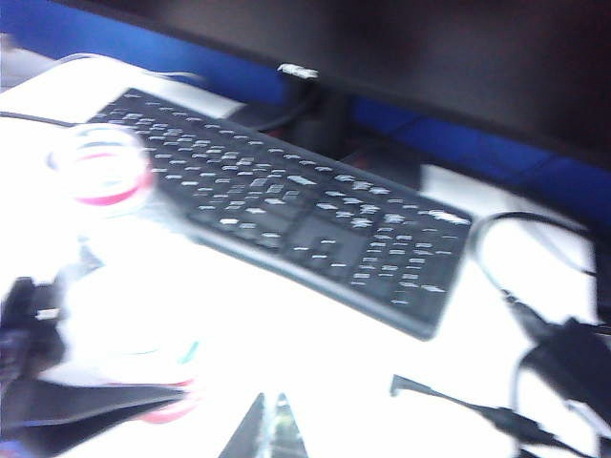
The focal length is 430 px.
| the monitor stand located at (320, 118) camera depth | 46.6 cm |
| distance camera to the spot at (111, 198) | 16.2 cm |
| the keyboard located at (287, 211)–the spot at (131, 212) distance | 26.0 cm |
